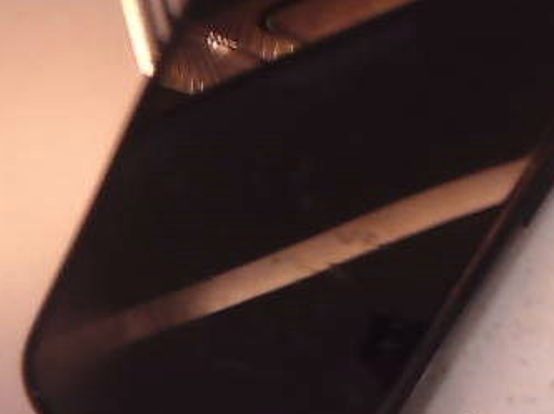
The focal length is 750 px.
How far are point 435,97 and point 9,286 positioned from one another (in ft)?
0.482

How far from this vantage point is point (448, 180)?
0.123 metres

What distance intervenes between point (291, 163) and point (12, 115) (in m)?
0.107

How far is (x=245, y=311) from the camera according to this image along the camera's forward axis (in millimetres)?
146

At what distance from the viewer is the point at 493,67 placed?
0.119 m

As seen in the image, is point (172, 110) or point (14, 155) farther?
point (14, 155)

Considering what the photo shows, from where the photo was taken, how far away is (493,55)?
11.9cm

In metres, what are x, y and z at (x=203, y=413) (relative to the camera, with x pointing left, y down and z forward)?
(0.014, 0.040, 0.152)

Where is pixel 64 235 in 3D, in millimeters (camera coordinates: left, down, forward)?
(54, 7, 199)

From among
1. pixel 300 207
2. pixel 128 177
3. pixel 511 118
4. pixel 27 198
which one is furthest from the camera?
pixel 27 198

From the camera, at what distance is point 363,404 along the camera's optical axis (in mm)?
132

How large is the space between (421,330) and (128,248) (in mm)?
68

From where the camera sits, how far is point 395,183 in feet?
0.423

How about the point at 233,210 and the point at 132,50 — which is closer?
the point at 233,210

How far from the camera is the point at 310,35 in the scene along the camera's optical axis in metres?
0.139

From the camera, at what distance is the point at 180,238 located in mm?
156

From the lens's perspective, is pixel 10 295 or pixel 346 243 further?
pixel 10 295

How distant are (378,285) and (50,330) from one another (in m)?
0.083

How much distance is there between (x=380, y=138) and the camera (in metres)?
0.131

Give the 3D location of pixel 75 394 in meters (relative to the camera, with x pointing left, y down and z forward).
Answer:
(0.043, 0.040, 0.172)

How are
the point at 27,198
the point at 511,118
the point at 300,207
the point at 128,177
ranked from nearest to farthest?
1. the point at 511,118
2. the point at 300,207
3. the point at 128,177
4. the point at 27,198

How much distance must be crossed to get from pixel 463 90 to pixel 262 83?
41 millimetres

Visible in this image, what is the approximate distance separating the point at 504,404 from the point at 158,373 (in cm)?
6.8
